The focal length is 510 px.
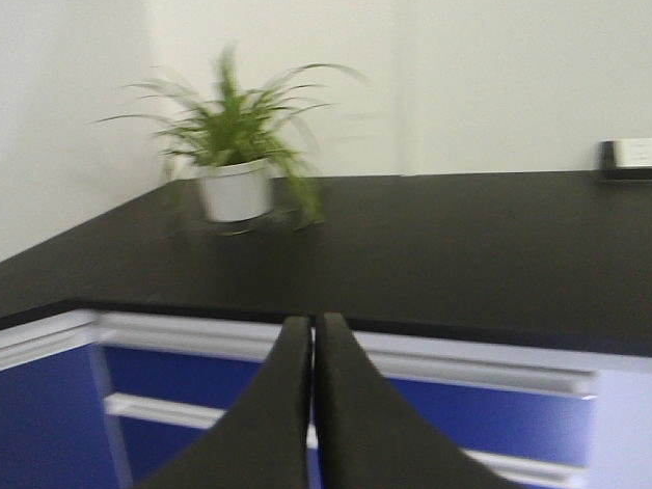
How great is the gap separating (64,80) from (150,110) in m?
0.308

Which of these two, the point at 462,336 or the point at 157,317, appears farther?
the point at 157,317

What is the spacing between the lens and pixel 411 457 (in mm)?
66

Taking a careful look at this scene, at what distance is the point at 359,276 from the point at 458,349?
0.204 m

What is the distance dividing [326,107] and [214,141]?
0.399 metres

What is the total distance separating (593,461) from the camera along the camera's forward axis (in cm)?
69.6

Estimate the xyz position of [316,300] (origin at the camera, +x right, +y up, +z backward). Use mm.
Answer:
(-15, -83, -765)

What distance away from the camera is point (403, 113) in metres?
1.306

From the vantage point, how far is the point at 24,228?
3.420 feet

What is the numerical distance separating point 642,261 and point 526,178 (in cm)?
48.6

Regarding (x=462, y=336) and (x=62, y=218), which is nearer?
(x=462, y=336)

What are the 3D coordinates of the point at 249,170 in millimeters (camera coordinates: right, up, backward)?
(-163, 158, -1084)

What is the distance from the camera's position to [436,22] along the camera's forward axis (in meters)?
1.205

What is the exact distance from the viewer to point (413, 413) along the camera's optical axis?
0.079 metres

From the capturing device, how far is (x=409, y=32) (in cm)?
122.9

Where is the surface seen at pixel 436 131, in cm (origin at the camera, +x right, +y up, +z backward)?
(28.1, 28.8, -130.0)

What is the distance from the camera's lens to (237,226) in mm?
1112

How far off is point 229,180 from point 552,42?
0.780m

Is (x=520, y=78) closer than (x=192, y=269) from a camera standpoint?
No

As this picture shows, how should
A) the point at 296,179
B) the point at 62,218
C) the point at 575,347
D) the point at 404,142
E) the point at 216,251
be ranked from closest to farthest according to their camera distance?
1. the point at 575,347
2. the point at 216,251
3. the point at 296,179
4. the point at 62,218
5. the point at 404,142

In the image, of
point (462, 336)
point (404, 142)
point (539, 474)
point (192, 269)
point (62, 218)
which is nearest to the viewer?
point (462, 336)

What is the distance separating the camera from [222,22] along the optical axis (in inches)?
53.77

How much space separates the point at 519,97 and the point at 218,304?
2.864 feet
